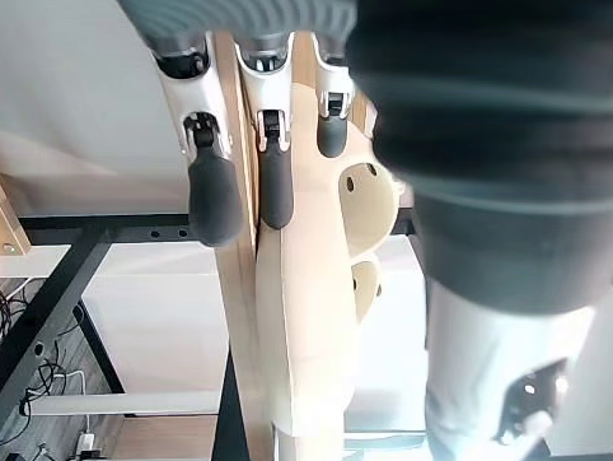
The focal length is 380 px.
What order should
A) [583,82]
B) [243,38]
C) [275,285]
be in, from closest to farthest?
[583,82]
[243,38]
[275,285]

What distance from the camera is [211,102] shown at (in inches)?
4.09

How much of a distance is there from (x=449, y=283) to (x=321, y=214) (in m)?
0.095

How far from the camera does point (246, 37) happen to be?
0.304 ft

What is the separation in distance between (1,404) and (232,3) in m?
0.305

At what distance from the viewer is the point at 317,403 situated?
0.145 metres

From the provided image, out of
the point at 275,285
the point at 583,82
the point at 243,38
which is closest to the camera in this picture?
the point at 583,82

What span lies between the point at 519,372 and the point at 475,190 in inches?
1.26

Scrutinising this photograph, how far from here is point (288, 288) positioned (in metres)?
0.134

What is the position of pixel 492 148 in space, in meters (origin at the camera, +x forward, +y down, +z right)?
(0.049, -0.010, 0.023)

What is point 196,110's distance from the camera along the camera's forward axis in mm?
103

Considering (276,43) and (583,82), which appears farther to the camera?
(276,43)

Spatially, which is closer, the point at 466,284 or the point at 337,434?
the point at 466,284

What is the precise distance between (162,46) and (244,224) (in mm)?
64

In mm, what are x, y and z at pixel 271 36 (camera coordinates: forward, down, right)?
(90, -46, -8)

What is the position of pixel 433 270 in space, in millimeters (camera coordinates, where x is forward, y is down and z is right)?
(65, 7, 21)

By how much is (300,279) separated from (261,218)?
28 mm

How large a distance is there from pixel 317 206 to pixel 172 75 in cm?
7.7

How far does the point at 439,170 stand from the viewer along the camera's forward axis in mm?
53

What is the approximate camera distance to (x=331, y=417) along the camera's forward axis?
149mm

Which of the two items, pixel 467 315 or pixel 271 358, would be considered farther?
pixel 271 358

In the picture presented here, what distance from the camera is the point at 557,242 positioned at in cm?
5.1

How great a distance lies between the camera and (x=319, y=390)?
0.143m
